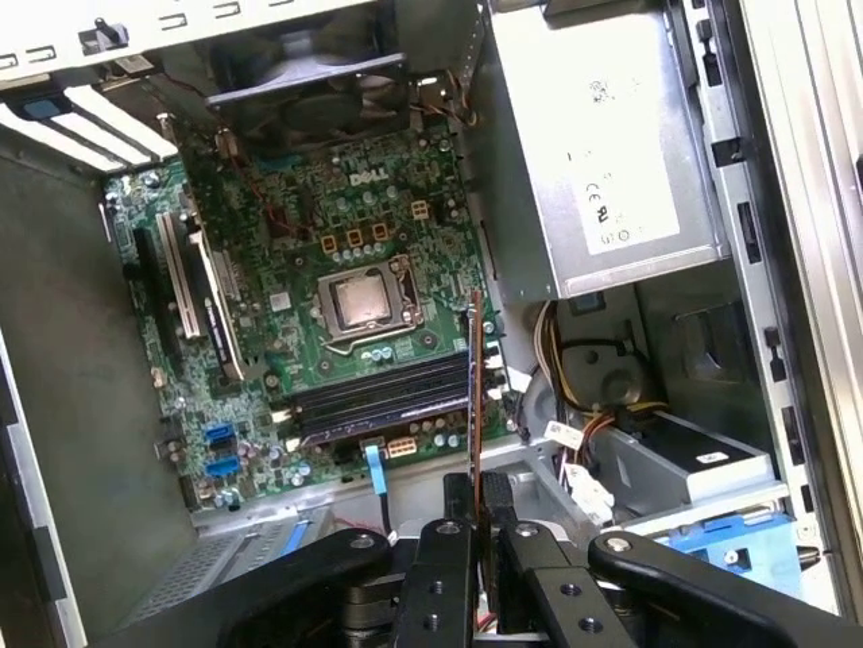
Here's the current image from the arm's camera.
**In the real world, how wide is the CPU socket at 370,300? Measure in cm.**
6.8 centimeters

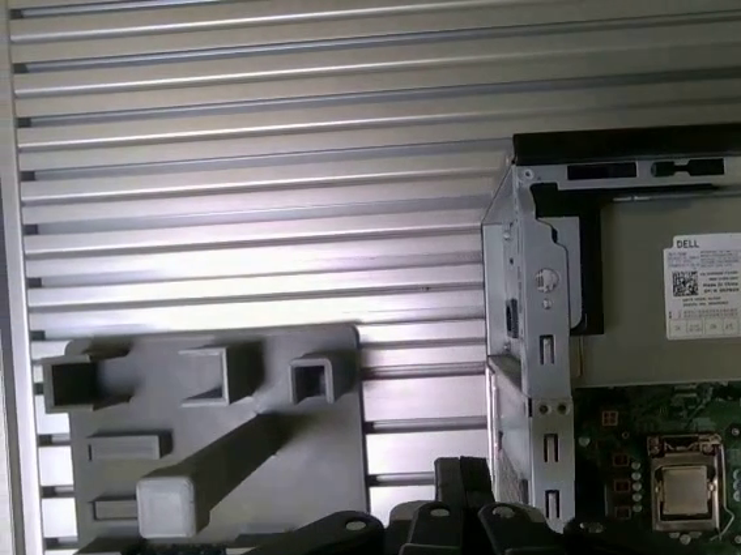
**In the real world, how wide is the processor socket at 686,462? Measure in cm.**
4.8 centimeters

